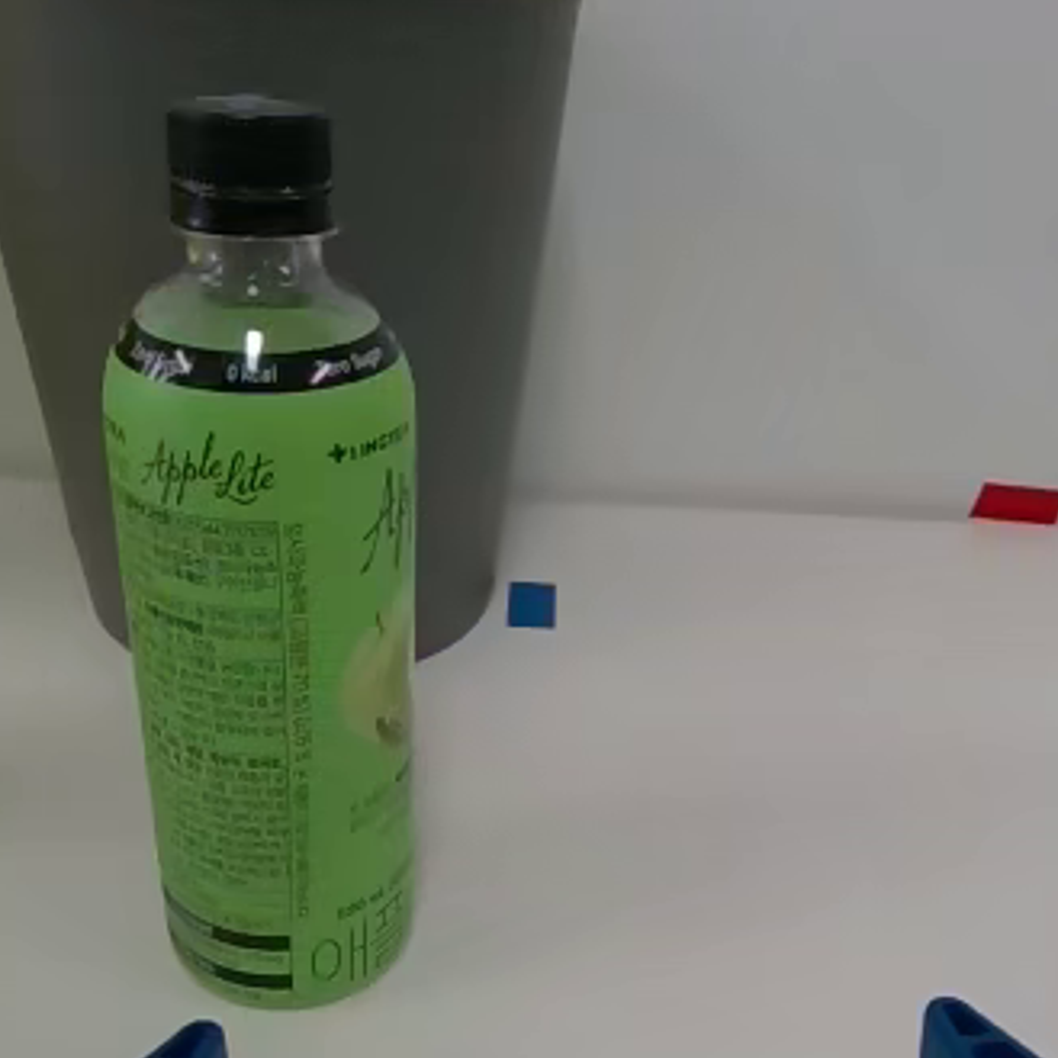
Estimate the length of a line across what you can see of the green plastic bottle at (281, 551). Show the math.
Physical span ≈ 6.0 cm
Endpoints: (120, 551), (413, 551)
Span in the image = 413 - 120 = 293 px
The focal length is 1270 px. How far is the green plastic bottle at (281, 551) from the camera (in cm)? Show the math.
Depth = focal length × physical span / span in the image = 1270 × 6.0 / 293 = 26.0 cm
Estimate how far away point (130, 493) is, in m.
0.25
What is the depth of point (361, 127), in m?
0.34
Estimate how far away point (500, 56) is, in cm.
35.5
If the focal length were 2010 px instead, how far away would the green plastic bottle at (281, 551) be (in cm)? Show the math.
Depth = focal length × physical span / span in the image = 2010 × 6.0 / 293 = 41.2 cm
